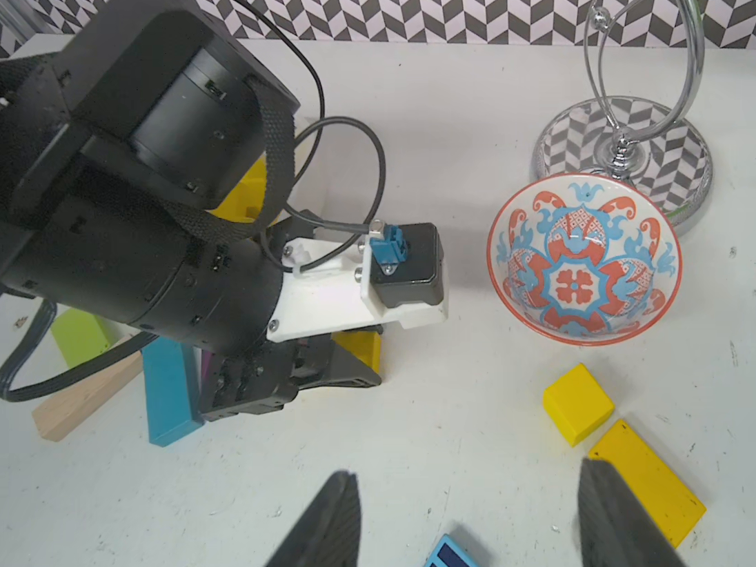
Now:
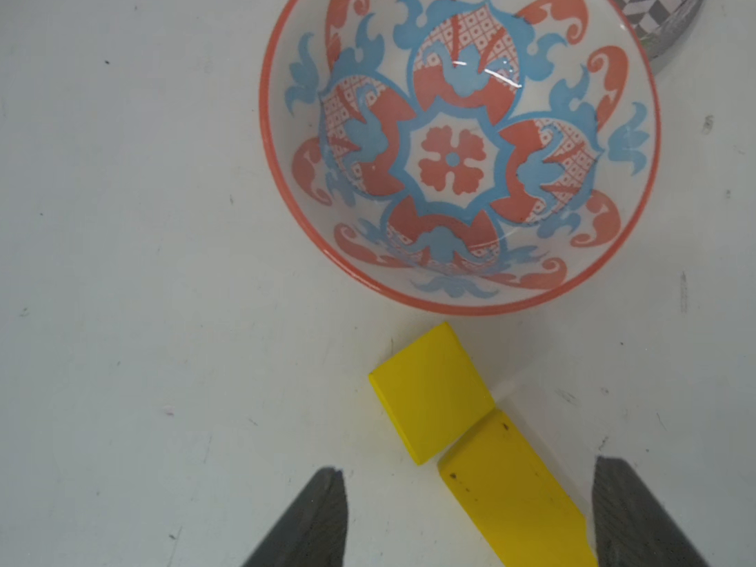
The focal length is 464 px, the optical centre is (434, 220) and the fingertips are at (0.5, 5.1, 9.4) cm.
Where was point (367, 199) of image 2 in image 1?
[532, 309]
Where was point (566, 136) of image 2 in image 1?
[636, 266]
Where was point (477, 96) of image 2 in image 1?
[584, 252]
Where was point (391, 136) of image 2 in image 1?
[539, 277]
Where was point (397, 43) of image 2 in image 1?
[539, 230]
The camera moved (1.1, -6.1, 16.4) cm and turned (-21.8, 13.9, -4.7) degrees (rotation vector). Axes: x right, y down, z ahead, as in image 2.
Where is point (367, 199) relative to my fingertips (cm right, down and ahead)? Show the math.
Match in image 1: (532, 309)
Lens distortion: small, but non-square pixels can throw off triangulation
Estimated depth ≈ 17.2 cm
Right of the camera = (x − centre x) × depth / focal length = (367 − 434) × 17.2 / 464 = -2.5 cm
Down from the camera = (y − centre y) × depth / focal length = (199 − 220) × 17.2 / 464 = -0.8 cm
Offset = (right, down, depth) − fingertips = (-2.5, -0.8, 17.2) − (0.5, 5.1, 9.4) = (-3.0, -5.9, 7.8) cm
If I closed now, would that point be between the fingertips? no
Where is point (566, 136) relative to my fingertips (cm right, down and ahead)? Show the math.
Match in image 1: (636, 266)
Lens distortion: small
With the camera's turn undone = (636, 266) rotated by (21.8, -13.9, 4.7) degrees = (518, 100)
Disparity in x = 518 − 566 = -48 px
Pixels from centre = 518 − 434 = 84 px
Depth = (focal length × move right − pixels from centre × move ahead) / disparity = (464 × 1.1 − 84 × 16.4) / (-48) = (510.4 − 1377.6) / (-48) = -867.2 / (-48) = 18.1 cm
Right of the camera ≈ 5.2 cm
Down from the camera ≈ -3.1 cm
Offset = (right, down, depth) − fingertips = (5.2, -3.1, 18.1) − (0.5, 5.1, 9.4) = (4.7, -8.2, 8.7) cm
If I closed now, would that point be between the fingertips? no
